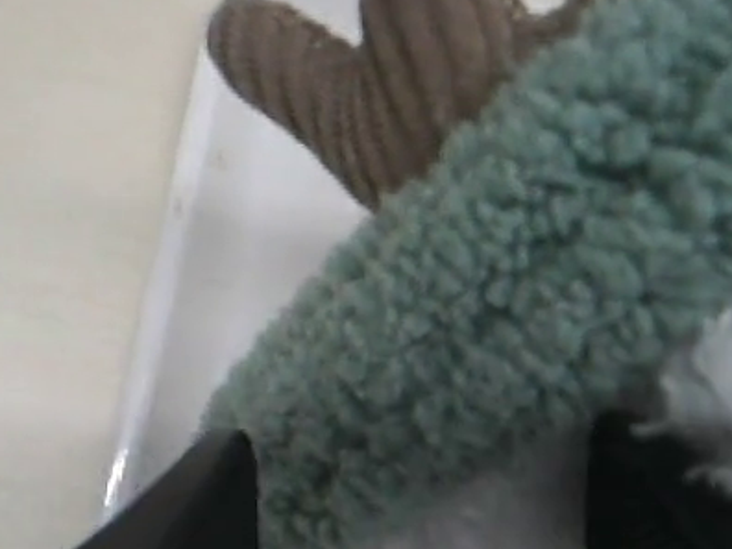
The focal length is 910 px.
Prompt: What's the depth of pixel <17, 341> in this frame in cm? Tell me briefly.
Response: Pixel <17, 341> sits about 23.2 cm away.

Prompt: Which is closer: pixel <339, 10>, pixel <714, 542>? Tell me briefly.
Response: It looks like pixel <714, 542> is nearer.

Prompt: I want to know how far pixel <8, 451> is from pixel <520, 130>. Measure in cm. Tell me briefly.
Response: Approximately 17.7 cm.

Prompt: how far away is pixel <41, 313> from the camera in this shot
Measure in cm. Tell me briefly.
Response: 23.4 cm, roughly.

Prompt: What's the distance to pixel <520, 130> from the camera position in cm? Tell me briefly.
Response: Depth: 9.3 cm.

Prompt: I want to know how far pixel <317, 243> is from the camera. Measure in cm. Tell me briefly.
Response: The depth is 24.3 cm.

